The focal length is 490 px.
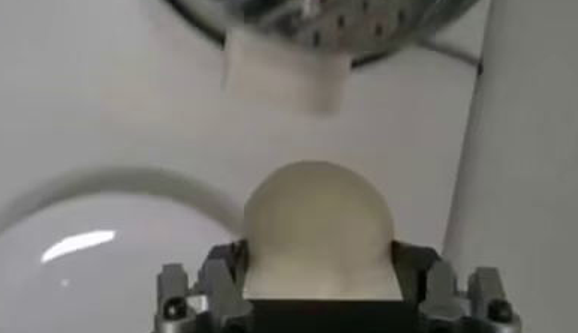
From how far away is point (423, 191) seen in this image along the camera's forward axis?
55.5 centimetres

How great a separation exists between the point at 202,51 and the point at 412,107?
23.9cm

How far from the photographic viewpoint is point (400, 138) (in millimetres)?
546

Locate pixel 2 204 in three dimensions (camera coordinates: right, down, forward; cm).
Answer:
(-26.0, 3.4, 45.0)

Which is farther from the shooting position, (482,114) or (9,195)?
(482,114)

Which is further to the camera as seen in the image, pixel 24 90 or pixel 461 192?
pixel 461 192

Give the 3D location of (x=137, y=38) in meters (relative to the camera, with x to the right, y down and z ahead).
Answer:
(-0.148, -0.125, 0.474)

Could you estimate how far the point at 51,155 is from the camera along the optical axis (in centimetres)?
45.8

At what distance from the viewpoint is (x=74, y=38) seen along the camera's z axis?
459 millimetres

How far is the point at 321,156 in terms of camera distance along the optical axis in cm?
52.3

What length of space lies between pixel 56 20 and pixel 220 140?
0.191 metres

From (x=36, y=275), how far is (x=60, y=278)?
0.020 metres

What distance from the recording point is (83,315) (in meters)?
0.467

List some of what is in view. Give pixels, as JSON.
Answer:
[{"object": "bun", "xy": [318, 230]}]

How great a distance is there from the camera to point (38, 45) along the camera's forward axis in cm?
45.3

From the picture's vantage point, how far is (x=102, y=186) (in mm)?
470

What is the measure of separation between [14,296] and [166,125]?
20.3cm
